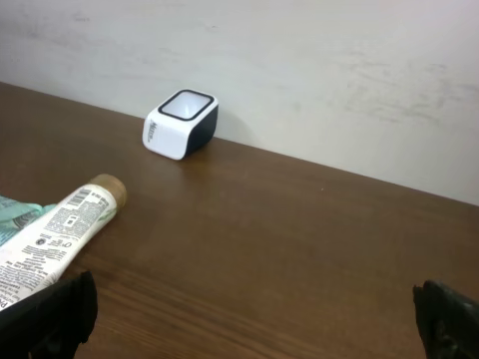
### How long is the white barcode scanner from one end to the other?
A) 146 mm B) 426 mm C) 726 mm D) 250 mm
A)

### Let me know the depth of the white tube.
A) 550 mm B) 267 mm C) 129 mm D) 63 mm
B)

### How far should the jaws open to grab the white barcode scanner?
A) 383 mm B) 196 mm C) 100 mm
C)

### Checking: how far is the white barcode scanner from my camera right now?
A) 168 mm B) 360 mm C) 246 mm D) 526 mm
D)

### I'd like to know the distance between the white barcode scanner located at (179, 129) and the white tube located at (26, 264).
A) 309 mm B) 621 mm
A)

